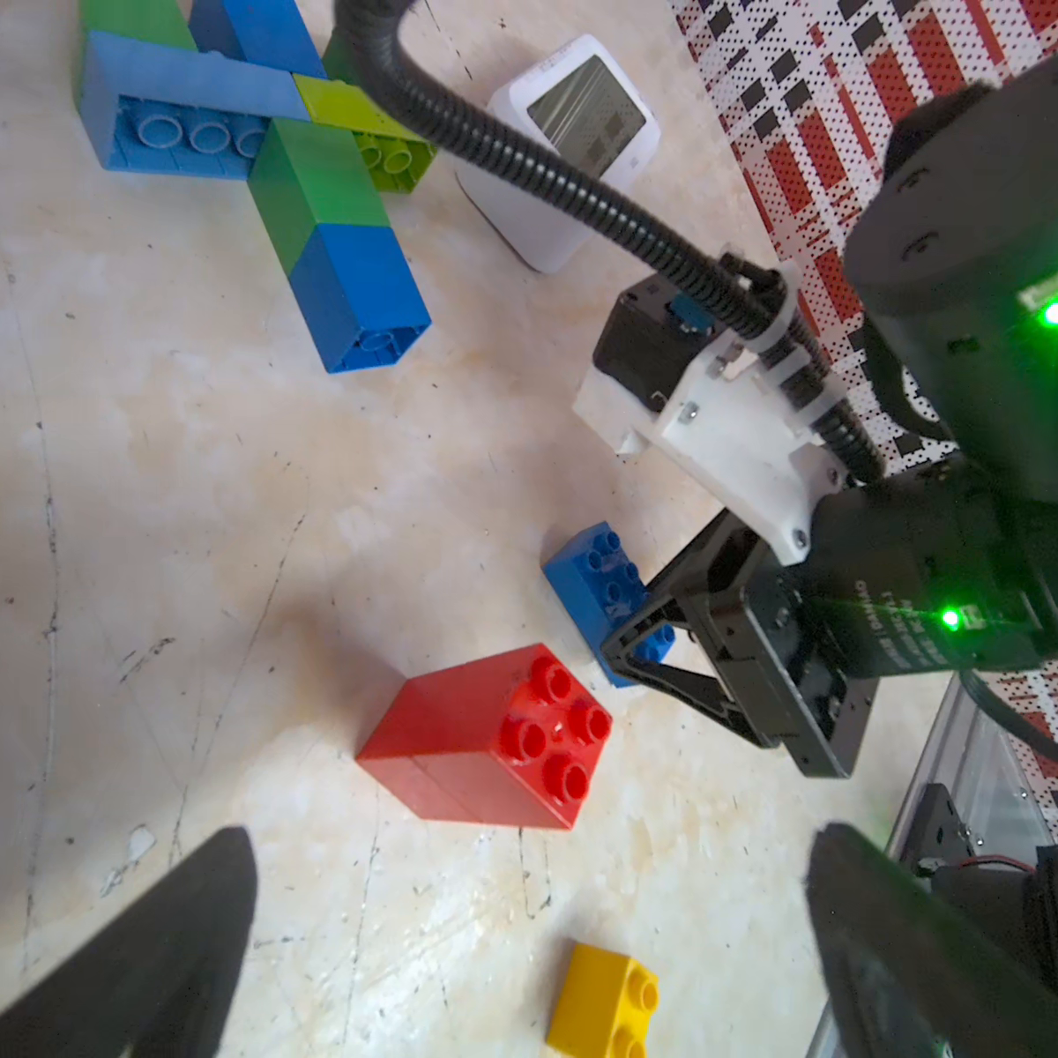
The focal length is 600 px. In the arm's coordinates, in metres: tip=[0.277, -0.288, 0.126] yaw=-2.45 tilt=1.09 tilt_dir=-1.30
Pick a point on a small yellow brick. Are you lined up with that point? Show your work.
Small yellow brick: pixel (607, 1004)
Spot straight below the gripper: (295, 853)
Gap right in the picture ≈ 0.106 m
Gap up in the picture ≈ -0.043 m
Picture right, in the arm's axes = (cos(yaw), sin(yaw)) = (cos(-2.45), sin(-2.45)) = (-0.770, -0.638)
Picture up, in the arm's axes = (-sin(yaw), cos(yaw)) = (0.638, -0.770)
Move = gap right · picture right + gap up · picture up = 0.106 · (-0.770, -0.638) + (-0.043) · (0.638, -0.770) = (-0.109, -0.035) m
New position = tip + move = (0.277, -0.288) + (-0.109, -0.035) = (0.168, -0.323) m
Length of the move = √((-0.109)² + (-0.035)²) = 0.114 m
Lined up (within 0.02 m)? 0.114 ≥ 0.02, so no
